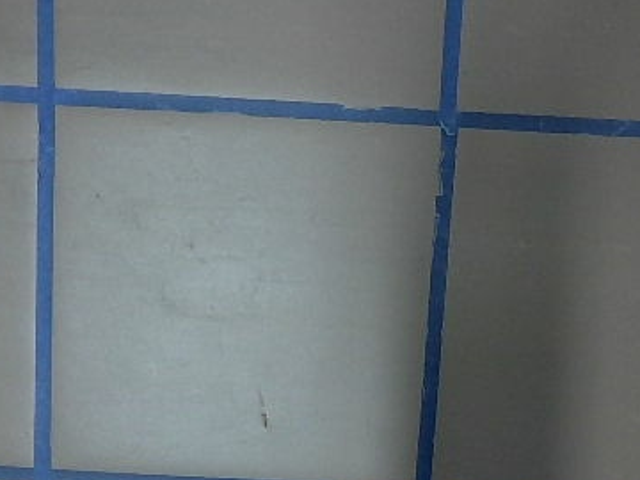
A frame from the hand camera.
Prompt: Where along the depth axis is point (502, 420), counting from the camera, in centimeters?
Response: 51.7

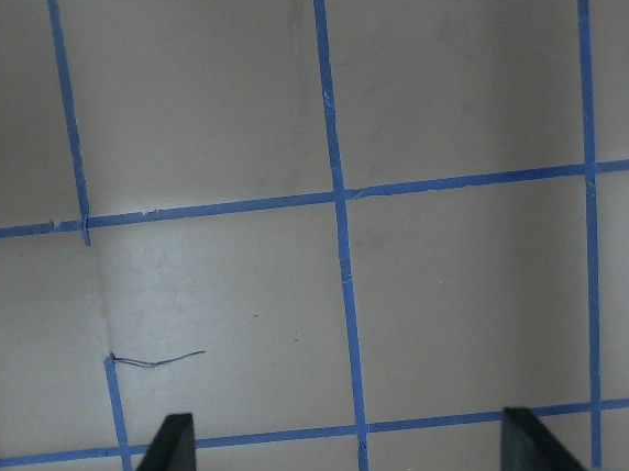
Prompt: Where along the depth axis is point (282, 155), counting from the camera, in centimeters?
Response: 48.2

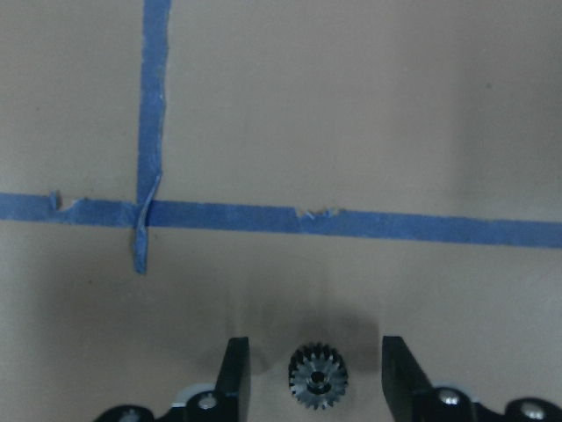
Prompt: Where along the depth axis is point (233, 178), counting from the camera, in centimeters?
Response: 14.9

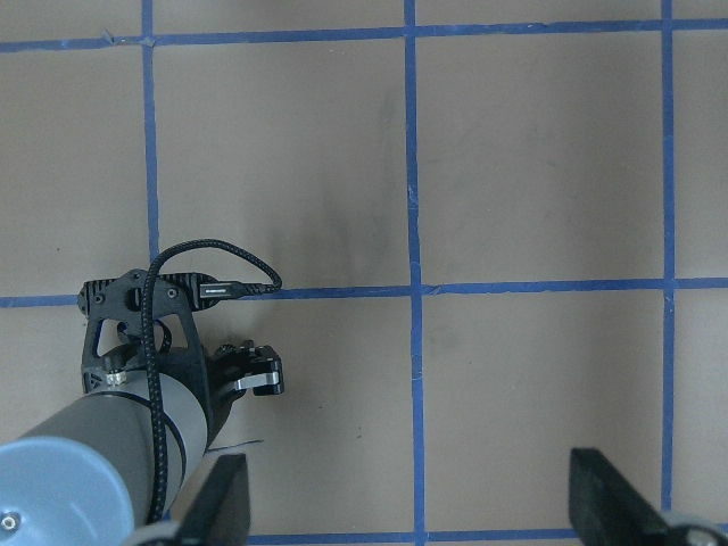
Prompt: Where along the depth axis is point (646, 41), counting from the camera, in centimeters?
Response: 48.3

